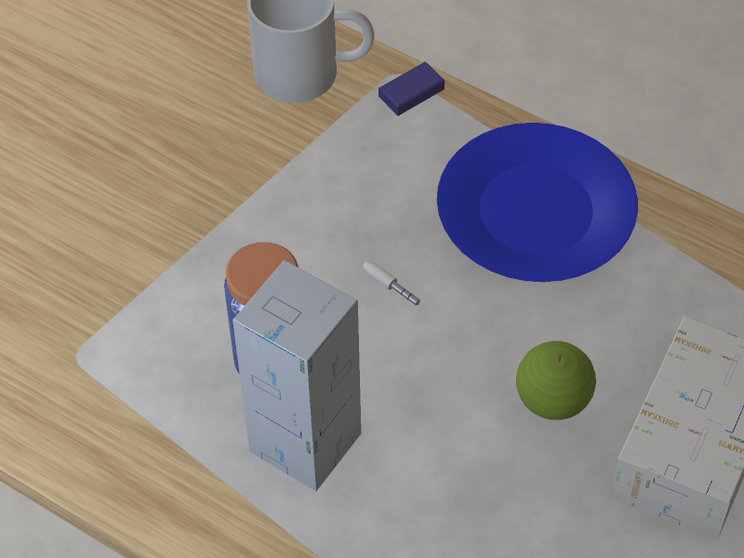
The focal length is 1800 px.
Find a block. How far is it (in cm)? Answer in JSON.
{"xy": [411, 88], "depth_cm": 170.2}
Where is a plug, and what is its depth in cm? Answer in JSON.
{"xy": [388, 281], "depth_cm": 158.0}
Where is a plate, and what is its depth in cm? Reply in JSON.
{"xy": [537, 202], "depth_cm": 163.7}
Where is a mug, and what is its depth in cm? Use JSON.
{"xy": [301, 51], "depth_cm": 165.7}
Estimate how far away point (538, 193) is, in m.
1.643
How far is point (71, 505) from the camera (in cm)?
146.8
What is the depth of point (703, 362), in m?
1.465
